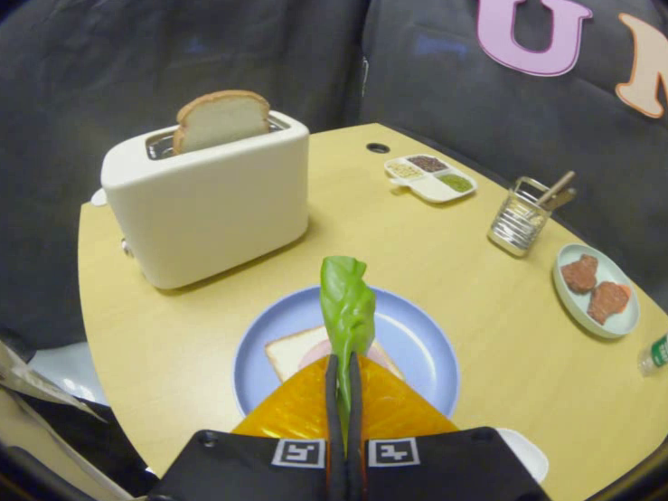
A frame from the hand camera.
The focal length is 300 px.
From where this photo was taken, how far away is the round blue plate at (428, 351)?
A) 496 millimeters
B) 272 millimeters
B) 272 millimeters
I'd like to know the distance between the round blue plate at (428, 351) and the pale bread slice at (296, 351).
A) 285 millimeters
B) 423 millimeters
C) 192 millimeters
D) 130 millimeters
D) 130 millimeters
Say the depth of point (259, 116).
A) 248 millimeters
B) 157 millimeters
A) 248 millimeters
Tell me: point (500, 358) or point (309, 61), which is nearer the camera?
A) point (500, 358)
B) point (309, 61)
A) point (500, 358)
What is the depth value of the pale bread slice at (296, 351)?
A) 255 millimeters
B) 69 millimeters
C) 36 millimeters
D) 133 millimeters
A) 255 millimeters
Point (387, 102) nearer to the lens than point (456, 417)?
A) Yes
B) No
B) No
Depth to point (427, 100), please.
A) 357 millimeters
B) 699 millimeters
B) 699 millimeters
how far away is point (364, 93) from the camera in this shot
A) 841 millimeters
B) 285 millimeters
C) 489 millimeters
D) 166 millimeters
A) 841 millimeters
